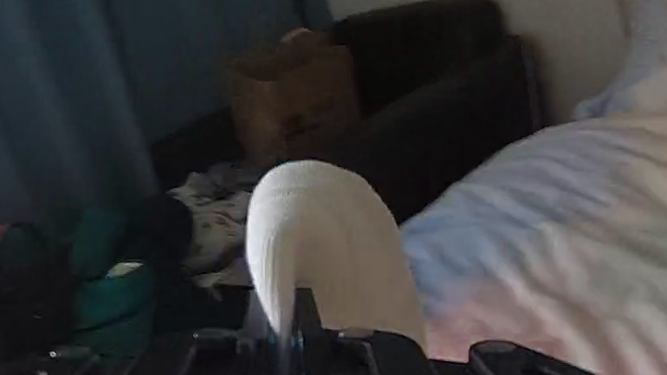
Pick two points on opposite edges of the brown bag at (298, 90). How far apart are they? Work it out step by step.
Physical size ~ 32.0 cm
Opposite edges: (234, 120), (353, 66)
Apparent size = sqrt((353 - 234)**2 + (120 - 66)**2) = 131 px
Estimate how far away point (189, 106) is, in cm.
161.6
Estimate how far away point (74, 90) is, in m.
1.459
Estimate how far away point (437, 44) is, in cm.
145.2
